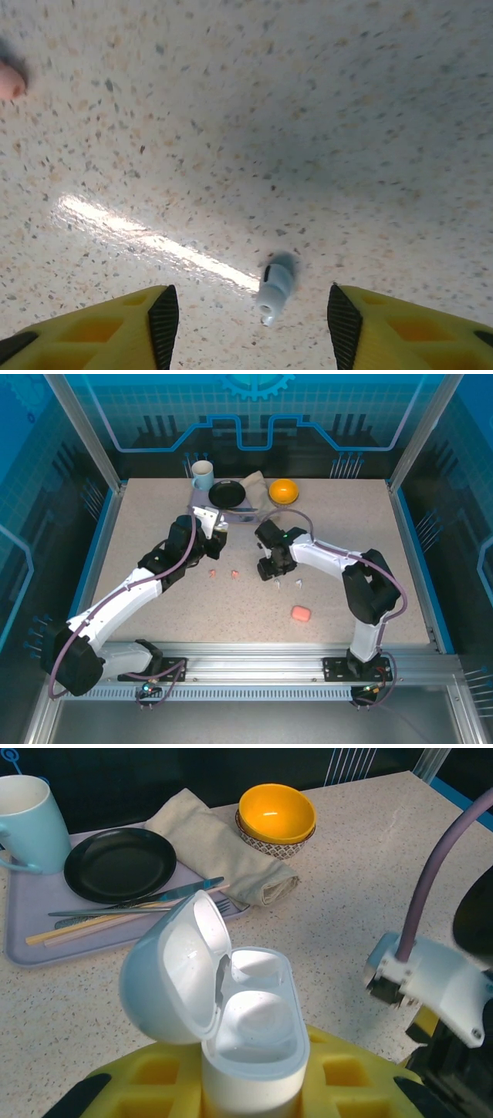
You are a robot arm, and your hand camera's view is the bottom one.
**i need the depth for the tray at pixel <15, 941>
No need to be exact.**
36 cm

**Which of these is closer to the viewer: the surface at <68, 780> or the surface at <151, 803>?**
the surface at <68, 780>

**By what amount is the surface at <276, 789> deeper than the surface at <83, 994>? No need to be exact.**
12 cm

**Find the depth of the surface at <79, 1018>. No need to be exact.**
32 cm

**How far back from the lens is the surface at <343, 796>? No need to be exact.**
60 cm

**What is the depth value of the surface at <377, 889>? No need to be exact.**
46 cm

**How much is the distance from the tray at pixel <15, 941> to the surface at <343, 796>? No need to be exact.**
61 cm

